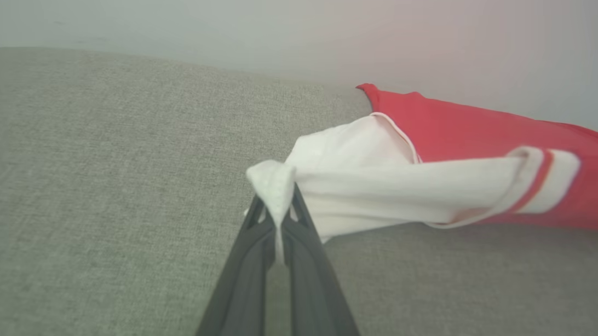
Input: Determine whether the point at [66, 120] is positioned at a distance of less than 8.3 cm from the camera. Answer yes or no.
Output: no
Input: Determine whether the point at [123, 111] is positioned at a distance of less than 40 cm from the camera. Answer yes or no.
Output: yes
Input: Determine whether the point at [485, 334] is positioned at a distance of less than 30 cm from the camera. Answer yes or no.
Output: yes
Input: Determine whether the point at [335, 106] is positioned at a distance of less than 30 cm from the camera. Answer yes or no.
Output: yes
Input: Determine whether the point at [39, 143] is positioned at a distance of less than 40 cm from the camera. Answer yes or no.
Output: yes
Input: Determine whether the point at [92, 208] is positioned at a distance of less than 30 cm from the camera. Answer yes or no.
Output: yes
